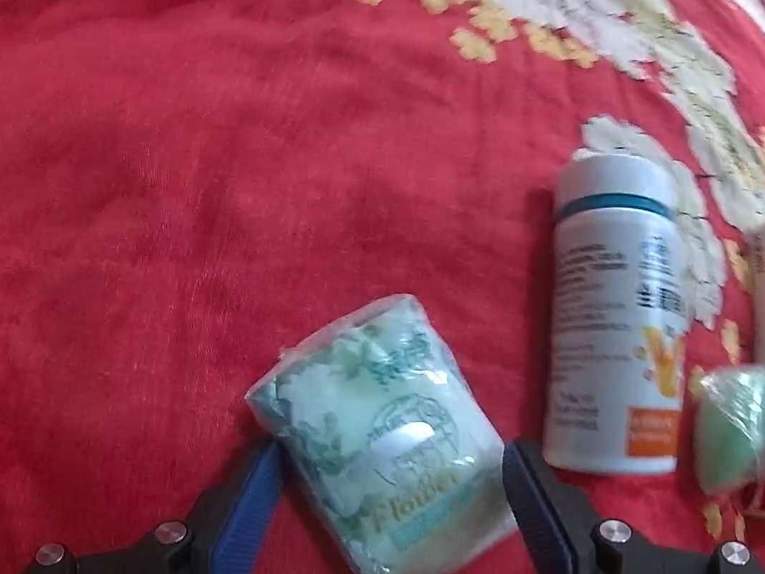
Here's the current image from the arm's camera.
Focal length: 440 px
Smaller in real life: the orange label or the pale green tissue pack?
the orange label

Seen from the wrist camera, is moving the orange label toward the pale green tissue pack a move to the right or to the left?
left

